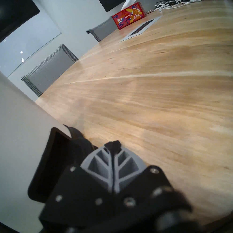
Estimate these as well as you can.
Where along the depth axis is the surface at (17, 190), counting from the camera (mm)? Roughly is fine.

63 millimeters.

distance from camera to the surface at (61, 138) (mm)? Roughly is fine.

117 millimeters.

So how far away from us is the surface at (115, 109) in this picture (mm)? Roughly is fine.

166 millimeters.

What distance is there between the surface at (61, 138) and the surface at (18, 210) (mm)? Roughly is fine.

75 millimeters.

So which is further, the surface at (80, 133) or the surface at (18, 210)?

The surface at (80, 133).

